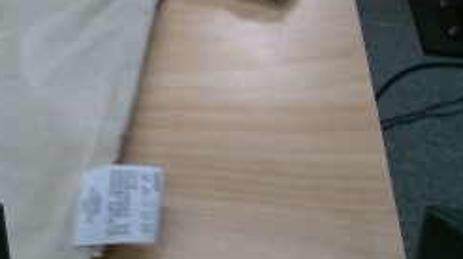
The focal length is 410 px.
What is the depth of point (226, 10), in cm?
19.8
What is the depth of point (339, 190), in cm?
14.2
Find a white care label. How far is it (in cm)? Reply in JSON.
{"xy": [117, 205], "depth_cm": 12.5}
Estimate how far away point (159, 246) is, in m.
0.13
